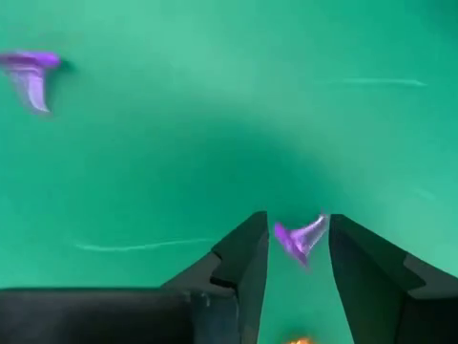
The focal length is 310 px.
The small purple trinket at [26, 66] - right of the hand or not?
=> no
Give the along-axis distance from the fingertip plane to the small purple trinket at [26, 66].
=> 0.019 m
